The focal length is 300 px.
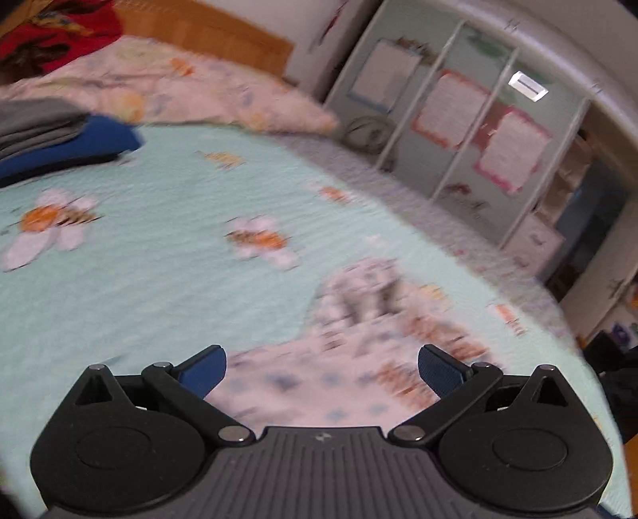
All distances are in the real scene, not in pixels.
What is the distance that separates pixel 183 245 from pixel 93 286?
0.472ft

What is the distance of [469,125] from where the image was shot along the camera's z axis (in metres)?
1.973

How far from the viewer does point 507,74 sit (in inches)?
64.94

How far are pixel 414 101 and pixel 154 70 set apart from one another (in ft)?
6.866

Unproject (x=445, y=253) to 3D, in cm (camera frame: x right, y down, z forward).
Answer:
(38.6, -7.2, 88.0)

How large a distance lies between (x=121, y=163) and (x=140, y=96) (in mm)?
327

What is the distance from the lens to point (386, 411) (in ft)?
0.973

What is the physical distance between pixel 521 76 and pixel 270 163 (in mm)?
2327

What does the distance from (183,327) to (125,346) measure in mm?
64

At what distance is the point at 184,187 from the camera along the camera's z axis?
496 millimetres

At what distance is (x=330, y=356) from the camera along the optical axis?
1.085ft

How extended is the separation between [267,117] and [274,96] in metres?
0.154

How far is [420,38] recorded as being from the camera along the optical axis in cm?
183.7

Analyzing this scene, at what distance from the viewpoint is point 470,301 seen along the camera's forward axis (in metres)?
0.662

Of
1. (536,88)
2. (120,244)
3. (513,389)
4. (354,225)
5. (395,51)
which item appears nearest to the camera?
(513,389)

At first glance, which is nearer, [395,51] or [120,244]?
[120,244]

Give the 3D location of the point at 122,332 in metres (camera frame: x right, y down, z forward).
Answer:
(-0.184, 0.052, 0.227)

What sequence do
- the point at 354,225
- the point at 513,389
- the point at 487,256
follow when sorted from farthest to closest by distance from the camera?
the point at 487,256 → the point at 354,225 → the point at 513,389

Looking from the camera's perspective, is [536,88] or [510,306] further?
[536,88]

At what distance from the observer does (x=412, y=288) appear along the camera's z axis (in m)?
0.566

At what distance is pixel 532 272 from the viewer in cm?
207.2

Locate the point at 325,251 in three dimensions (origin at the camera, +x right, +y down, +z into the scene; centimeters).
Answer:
(0.6, -4.4, 52.7)

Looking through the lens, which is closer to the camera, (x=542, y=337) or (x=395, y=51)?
(x=542, y=337)
